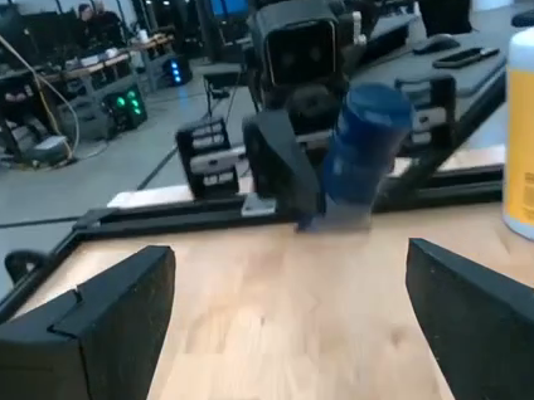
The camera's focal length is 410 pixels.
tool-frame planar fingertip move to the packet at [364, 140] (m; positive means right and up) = (+0.036, +0.014)
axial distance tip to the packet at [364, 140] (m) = 0.068
